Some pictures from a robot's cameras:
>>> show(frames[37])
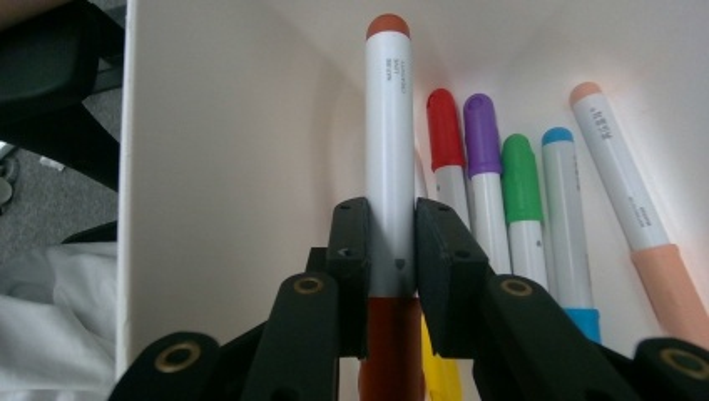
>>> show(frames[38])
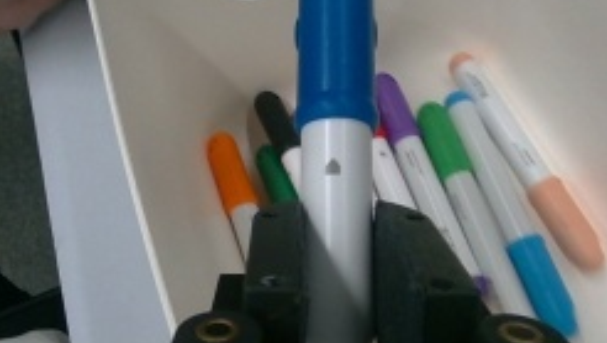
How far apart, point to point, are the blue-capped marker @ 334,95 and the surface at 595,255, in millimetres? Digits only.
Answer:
196
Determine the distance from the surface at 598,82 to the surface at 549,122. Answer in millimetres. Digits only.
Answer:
39
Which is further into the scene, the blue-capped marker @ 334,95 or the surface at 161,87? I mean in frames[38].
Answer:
surface at 161,87
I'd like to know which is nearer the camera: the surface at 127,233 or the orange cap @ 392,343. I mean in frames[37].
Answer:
surface at 127,233
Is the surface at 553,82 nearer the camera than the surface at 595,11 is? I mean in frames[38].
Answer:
no
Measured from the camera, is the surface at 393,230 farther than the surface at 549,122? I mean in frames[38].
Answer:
no
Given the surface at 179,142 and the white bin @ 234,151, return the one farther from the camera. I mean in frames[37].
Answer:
white bin @ 234,151
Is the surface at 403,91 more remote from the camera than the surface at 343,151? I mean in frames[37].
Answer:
no
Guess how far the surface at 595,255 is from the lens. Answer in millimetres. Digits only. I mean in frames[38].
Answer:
247
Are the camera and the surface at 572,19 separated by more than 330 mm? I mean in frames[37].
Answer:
no
